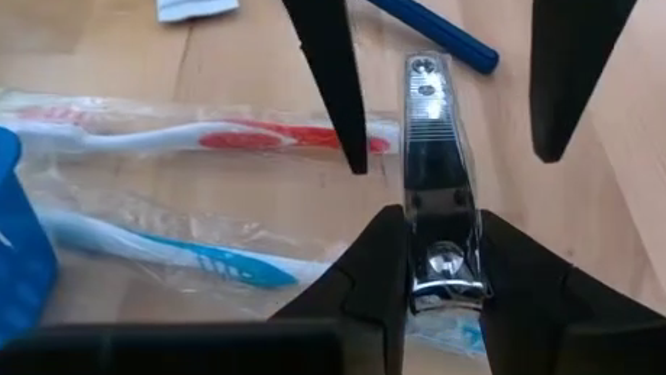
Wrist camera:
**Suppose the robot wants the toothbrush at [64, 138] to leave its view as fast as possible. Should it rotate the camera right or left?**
right

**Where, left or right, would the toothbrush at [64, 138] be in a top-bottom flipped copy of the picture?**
left

